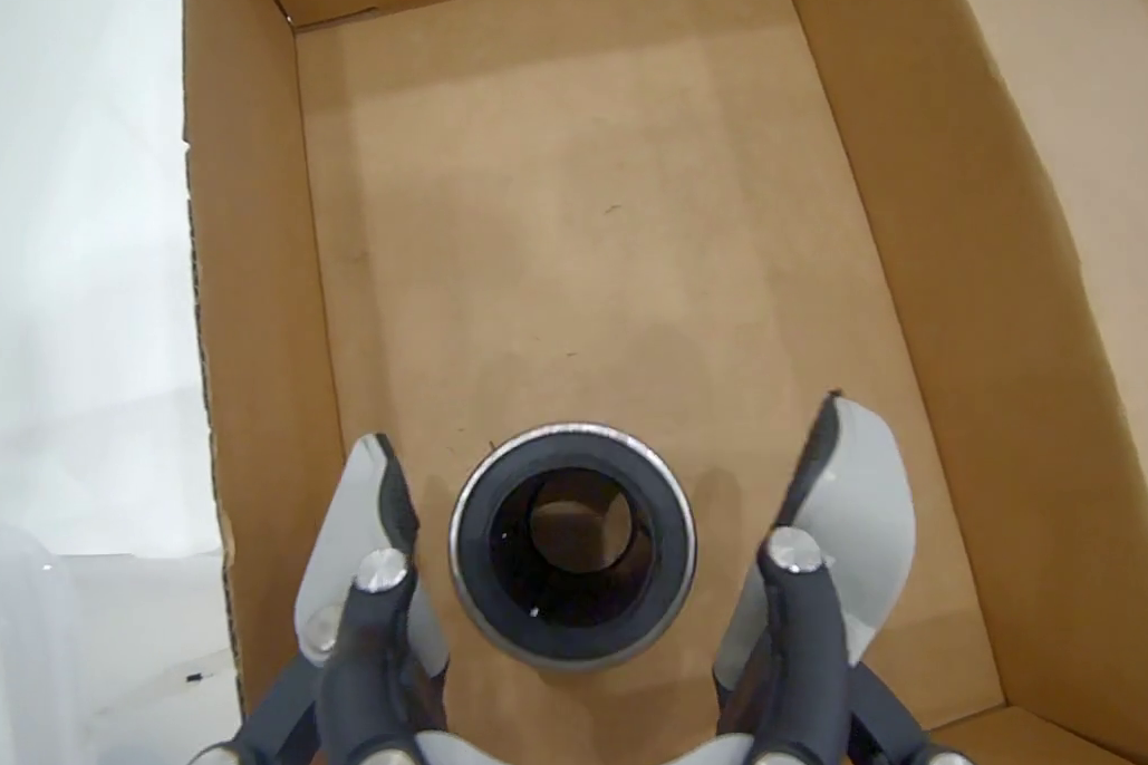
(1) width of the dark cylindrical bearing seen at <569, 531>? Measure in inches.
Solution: That'd be about 1.9 inches.
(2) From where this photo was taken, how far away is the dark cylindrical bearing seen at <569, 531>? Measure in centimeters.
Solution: I'd say 17.6 centimeters.
